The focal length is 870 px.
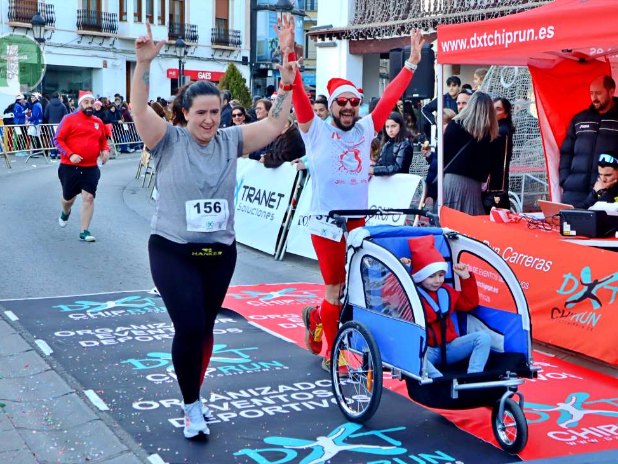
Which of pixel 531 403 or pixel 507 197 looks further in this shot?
pixel 507 197

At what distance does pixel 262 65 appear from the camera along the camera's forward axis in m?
55.4

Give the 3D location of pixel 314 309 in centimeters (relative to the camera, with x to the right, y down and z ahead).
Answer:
(4, 54, 609)

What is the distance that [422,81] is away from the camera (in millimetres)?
12312

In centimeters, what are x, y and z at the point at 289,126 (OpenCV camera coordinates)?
(-25, -137, 1125)

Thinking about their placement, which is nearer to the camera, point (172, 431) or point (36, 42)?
point (172, 431)

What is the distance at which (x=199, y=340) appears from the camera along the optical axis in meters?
4.63

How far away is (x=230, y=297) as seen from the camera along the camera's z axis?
8509 millimetres

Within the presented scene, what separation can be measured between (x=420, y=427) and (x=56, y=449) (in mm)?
1991

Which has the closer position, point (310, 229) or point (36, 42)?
point (310, 229)

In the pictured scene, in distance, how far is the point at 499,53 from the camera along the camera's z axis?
7.32 meters

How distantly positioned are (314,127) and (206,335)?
165cm

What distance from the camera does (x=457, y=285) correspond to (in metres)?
5.16

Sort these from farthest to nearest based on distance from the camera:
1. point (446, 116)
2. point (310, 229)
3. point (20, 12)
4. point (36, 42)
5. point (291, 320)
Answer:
point (20, 12) → point (36, 42) → point (446, 116) → point (291, 320) → point (310, 229)

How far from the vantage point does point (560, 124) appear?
30.8 ft

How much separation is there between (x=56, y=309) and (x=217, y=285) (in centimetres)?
350

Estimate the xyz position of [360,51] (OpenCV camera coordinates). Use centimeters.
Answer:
(128, -450, 2154)

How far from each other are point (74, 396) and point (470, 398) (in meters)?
2.41

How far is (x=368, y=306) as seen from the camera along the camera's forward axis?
5.14 m

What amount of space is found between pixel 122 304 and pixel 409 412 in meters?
3.63

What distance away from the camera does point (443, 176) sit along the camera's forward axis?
8.65 metres

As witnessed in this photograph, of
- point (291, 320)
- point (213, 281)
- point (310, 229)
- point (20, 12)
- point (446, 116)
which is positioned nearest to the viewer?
point (213, 281)

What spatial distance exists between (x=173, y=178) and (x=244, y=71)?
51494 mm
